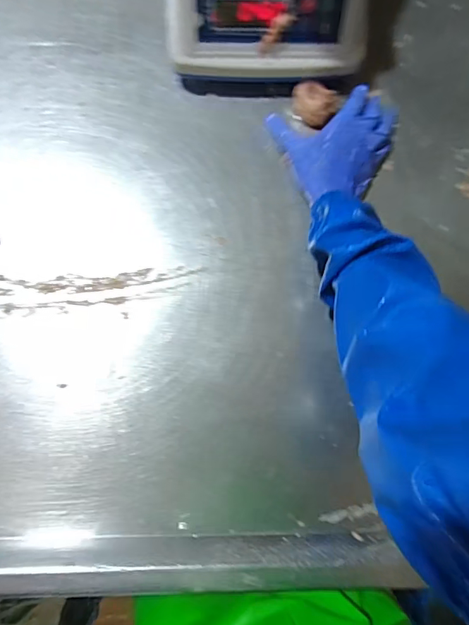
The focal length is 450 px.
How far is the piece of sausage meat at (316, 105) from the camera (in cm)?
54.3
